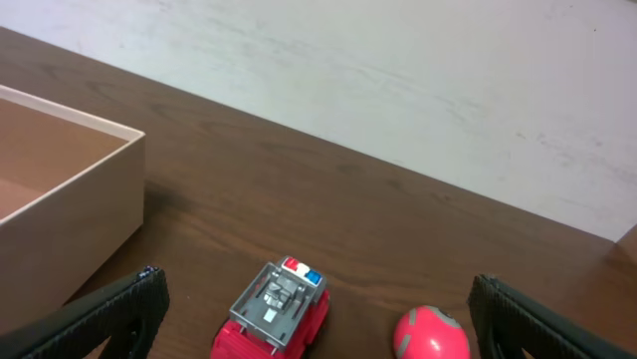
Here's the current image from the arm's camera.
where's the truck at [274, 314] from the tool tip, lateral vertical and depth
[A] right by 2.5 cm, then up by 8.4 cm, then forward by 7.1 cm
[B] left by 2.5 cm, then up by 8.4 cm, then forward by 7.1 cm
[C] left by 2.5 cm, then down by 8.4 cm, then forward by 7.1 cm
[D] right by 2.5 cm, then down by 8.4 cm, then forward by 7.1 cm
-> [C]
